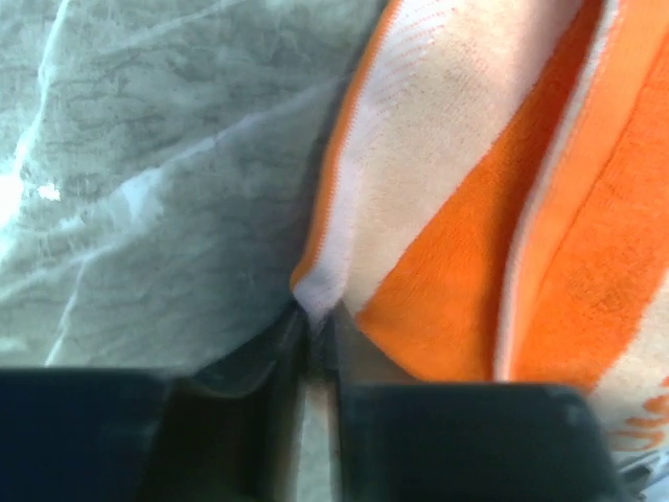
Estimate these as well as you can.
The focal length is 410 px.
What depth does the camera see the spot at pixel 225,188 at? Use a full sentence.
The estimated depth of the spot at pixel 225,188 from the camera is 12.3 cm.

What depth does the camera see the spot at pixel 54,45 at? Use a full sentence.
The estimated depth of the spot at pixel 54,45 from the camera is 9.2 cm.

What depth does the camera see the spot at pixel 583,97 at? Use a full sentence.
The estimated depth of the spot at pixel 583,97 from the camera is 13.3 cm.

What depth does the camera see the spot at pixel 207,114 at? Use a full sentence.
The estimated depth of the spot at pixel 207,114 from the camera is 11.2 cm.

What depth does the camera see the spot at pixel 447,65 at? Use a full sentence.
The estimated depth of the spot at pixel 447,65 from the camera is 12.7 cm.

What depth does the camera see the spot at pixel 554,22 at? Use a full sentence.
The estimated depth of the spot at pixel 554,22 from the camera is 12.7 cm.

